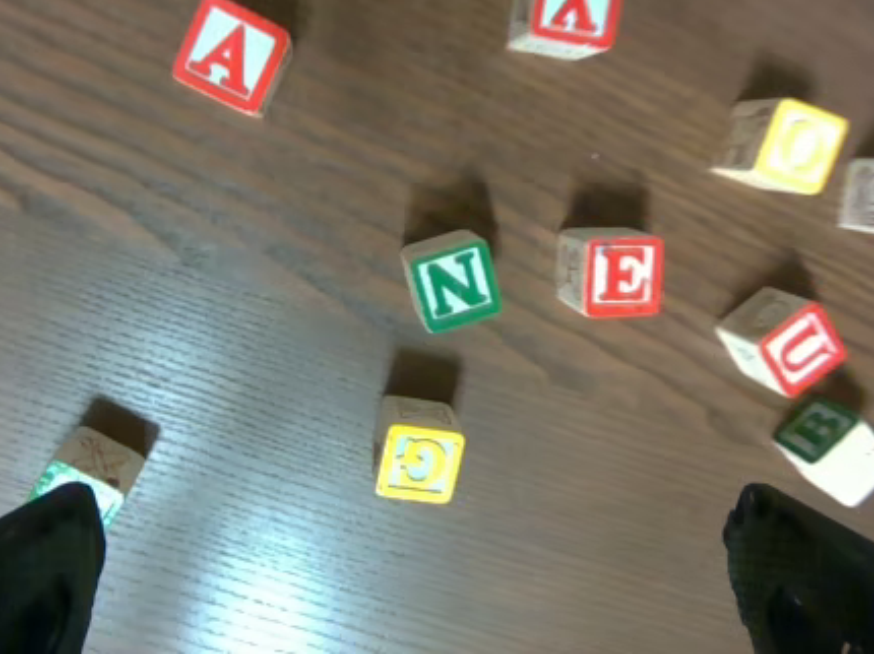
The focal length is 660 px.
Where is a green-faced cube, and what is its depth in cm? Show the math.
Position in the image: (448, 260)
Endpoints: (410, 292), (492, 270)
Apparent size = sqrt((492 - 410)^2 + (292 - 270)^2) = 85 px
Physical size: about 3.1 cm
Distance = focal length * physical size / apparent size = 660 * 3.1 / 85 = 24.1 cm
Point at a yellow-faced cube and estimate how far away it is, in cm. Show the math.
Position in the image: (785, 137)
Endpoints: (767, 187), (797, 100)
Apparent size = sqrt((797 - 767)^2 + (187 - 100)^2) = 92 px
Physical size: about 3.3 cm
Distance = focal length * physical size / apparent size = 660 * 3.3 / 92 = 23.7 cm
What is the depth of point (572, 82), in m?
0.262
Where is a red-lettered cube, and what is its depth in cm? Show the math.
Position in the image: (234, 53)
Endpoints: (188, 33), (277, 77)
Apparent size = sqrt((277 - 188)^2 + (77 - 33)^2) = 99 px
Physical size: about 3.1 cm
Distance = focal length * physical size / apparent size = 660 * 3.1 / 99 = 20.7 cm
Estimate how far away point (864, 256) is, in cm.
29.4
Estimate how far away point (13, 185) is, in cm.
24.3
